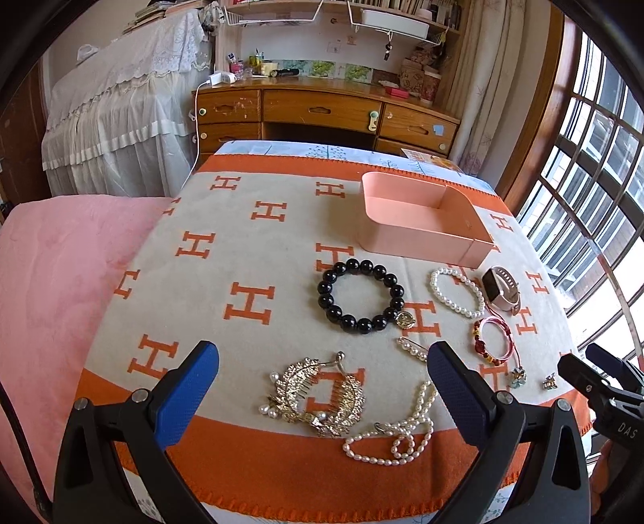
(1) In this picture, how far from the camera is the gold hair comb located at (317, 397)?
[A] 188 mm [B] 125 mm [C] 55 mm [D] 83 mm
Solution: A
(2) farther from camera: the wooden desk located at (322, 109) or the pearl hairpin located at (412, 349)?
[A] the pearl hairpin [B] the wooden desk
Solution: B
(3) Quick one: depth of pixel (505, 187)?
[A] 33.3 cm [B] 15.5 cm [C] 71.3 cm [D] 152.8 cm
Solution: C
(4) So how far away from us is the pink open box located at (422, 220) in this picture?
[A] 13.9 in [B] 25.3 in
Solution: A
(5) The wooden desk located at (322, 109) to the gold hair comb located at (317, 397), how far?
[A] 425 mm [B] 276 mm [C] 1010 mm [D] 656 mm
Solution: C
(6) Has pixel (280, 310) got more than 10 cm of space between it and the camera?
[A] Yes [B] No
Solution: A
